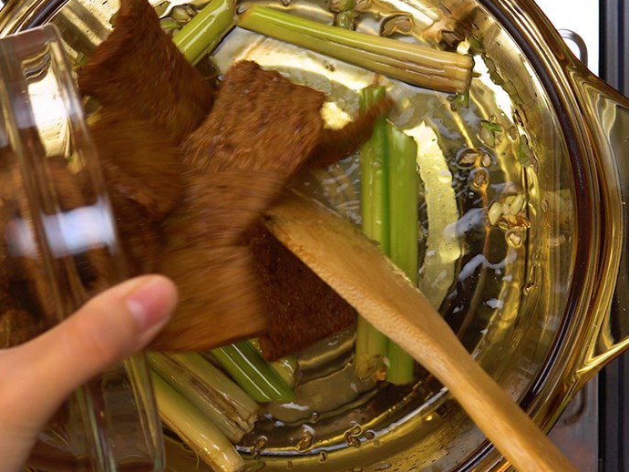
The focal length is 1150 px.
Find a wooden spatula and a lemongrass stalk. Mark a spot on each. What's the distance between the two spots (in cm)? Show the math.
Wooden spatula: at (431, 348), depth ≈ 39.6 cm
Lemongrass stalk: at (373, 229), depth ≈ 45.6 cm
Difference in the image plane ≈ 4.4 cm
Depth difference = 45.6 - 39.6 = 6.0 cm
Total distance = sqrt(difference in the image plane^2 + depth difference^2) = sqrt(4.4^2 + 6.0^2) = 7.4 cm
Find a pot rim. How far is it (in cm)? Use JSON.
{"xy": [572, 128], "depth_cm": 41.0}
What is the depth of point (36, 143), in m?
0.347
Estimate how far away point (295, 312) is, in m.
0.432
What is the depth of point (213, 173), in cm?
39.6
